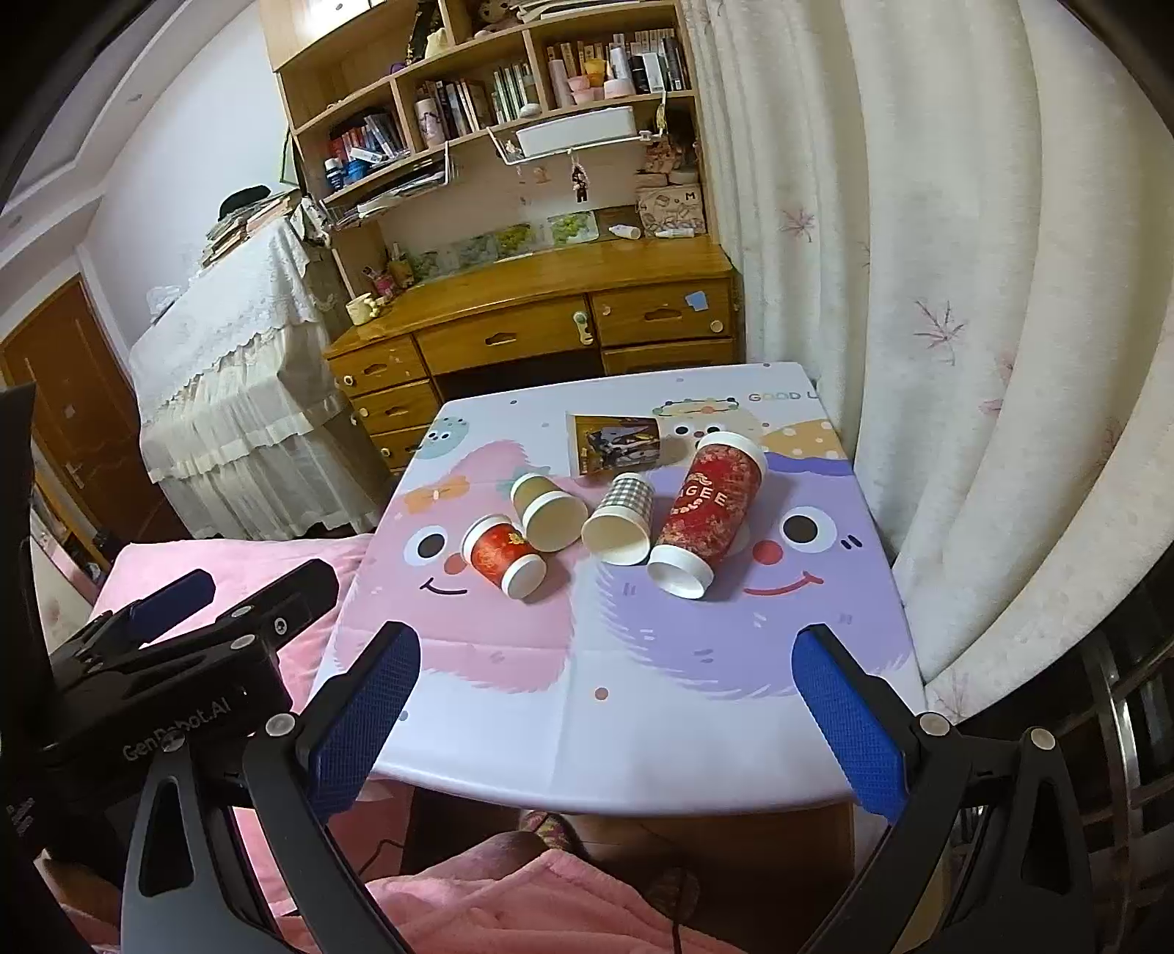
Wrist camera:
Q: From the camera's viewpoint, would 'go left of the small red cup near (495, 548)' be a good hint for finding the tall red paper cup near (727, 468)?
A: no
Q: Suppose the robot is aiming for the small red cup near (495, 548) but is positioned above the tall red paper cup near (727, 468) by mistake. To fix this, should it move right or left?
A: left
